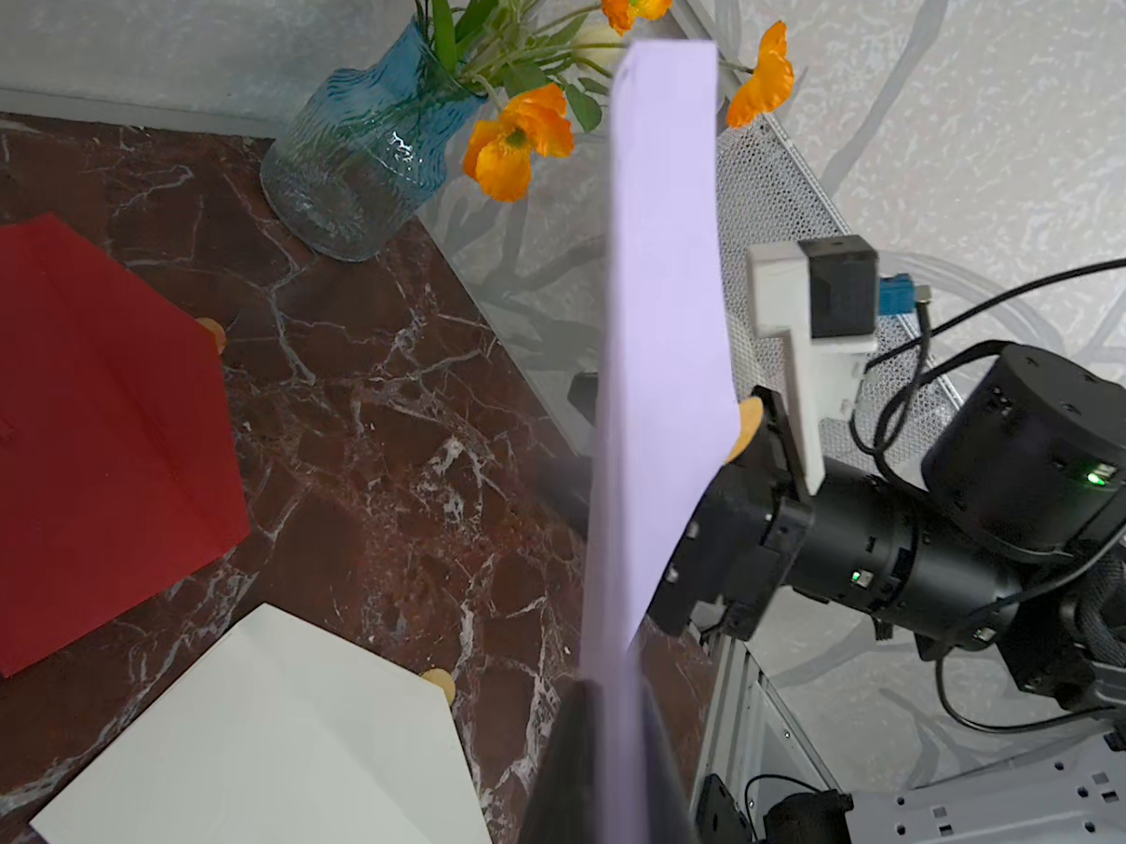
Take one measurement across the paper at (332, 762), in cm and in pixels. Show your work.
True size ≈ 20.9 cm
Edges: (92, 762), (466, 762)
Size in pixels = 466 − 92 = 374 px
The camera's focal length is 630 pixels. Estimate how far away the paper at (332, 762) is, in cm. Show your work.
Depth = focal length × true size ÷ size in pixels = 630 × 20.9 ÷ 374 = 35.2 cm
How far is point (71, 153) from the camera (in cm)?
42.8
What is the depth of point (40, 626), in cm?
29.0
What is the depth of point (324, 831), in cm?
34.0
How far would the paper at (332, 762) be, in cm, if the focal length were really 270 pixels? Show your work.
Depth = focal length × true size ÷ size in pixels = 270 × 20.9 ÷ 374 = 15.1 cm
